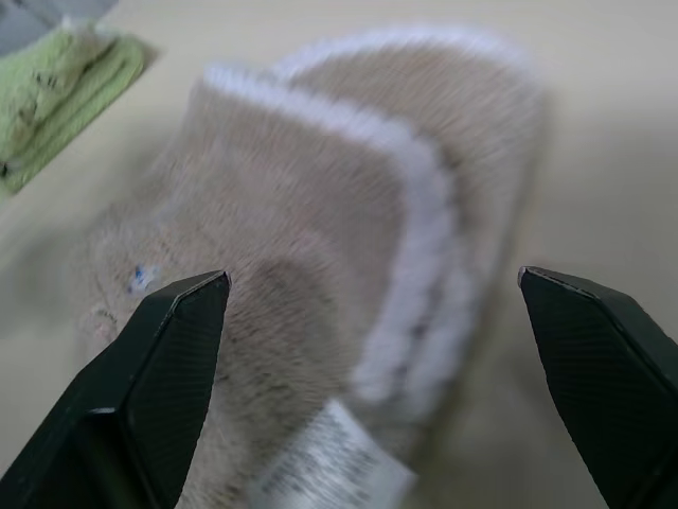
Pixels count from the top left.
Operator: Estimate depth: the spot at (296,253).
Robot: roughly 11.7 cm
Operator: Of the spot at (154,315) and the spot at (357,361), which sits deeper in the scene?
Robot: the spot at (357,361)
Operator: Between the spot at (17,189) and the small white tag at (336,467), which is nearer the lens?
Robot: the small white tag at (336,467)
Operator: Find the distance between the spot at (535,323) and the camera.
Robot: roughly 8.8 cm
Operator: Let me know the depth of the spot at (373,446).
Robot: roughly 8.5 cm
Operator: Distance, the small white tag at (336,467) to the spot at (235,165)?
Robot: roughly 10.2 cm
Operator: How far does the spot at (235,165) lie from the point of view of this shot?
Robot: roughly 14.6 cm
